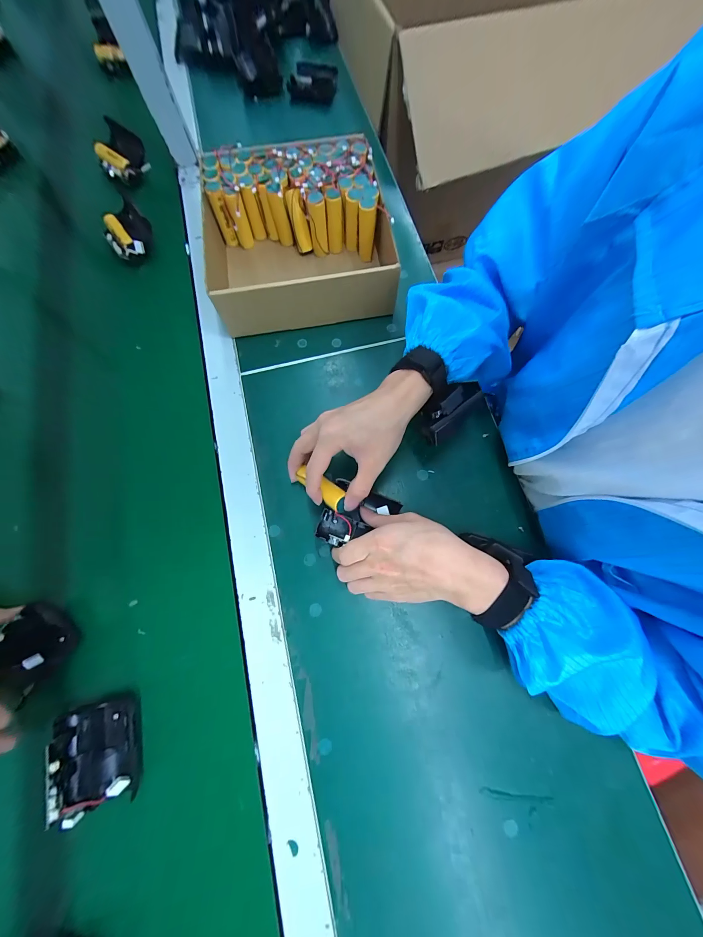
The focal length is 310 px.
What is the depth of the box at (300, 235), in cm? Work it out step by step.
Edges: (300, 141), (300, 328)
Physical span ≈ 25.3 cm
Span in pixels = 328 − 141 = 187 px
Distance from the camera = focal length × physical span / span in pixels = 310 × 25.3 / 187 = 41.9 cm
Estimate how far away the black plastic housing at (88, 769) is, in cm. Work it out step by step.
Edges: (135, 692), (47, 828)
Physical span ≈ 14.5 cm
Span in pixels = √((135 − 47)² + (828 − 692)²) = 162 px
Distance from the camera = focal length × physical span / span in pixels = 310 × 14.5 / 162 = 27.7 cm
